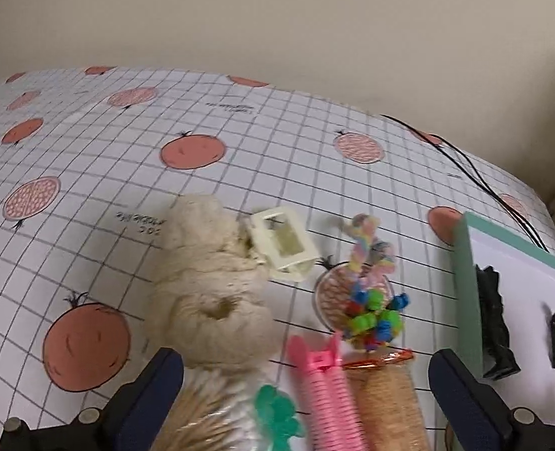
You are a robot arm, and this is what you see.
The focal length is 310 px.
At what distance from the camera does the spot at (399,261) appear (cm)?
25 cm from the camera.
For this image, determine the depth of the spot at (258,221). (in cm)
It's roughly 22 cm from the lens.
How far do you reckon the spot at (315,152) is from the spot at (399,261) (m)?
It comes to 0.16 m.
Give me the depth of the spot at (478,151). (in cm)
Around 46 cm.
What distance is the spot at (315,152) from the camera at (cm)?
Roughly 34 cm.
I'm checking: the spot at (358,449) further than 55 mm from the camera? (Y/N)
Y
